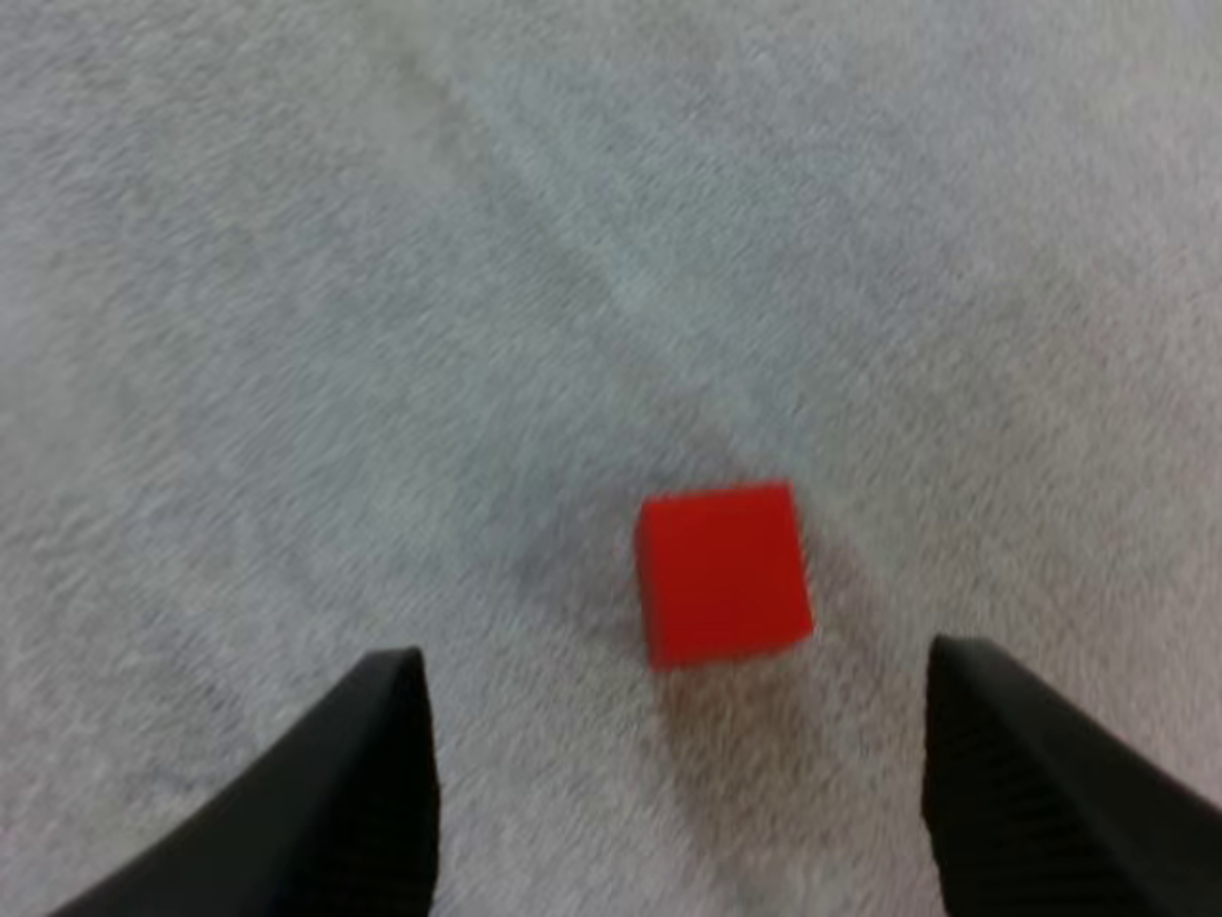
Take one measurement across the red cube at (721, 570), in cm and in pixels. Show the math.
True span: about 4.0 cm
Opposite edges: (710, 489), (734, 659)
Span in pixels = sqrt((734 - 710)^2 + (659 - 489)^2) = 172 px
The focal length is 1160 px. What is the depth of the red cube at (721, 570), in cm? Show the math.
Distance = focal length * true span / span in pixels = 1160 * 4.0 / 172 = 27.0 cm
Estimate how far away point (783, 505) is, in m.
0.273
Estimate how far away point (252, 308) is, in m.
0.311
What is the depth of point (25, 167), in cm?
31.4
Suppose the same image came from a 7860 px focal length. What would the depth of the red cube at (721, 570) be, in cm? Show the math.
Distance = focal length * true span / span in pixels = 7860 * 4.0 / 172 = 182.8 cm
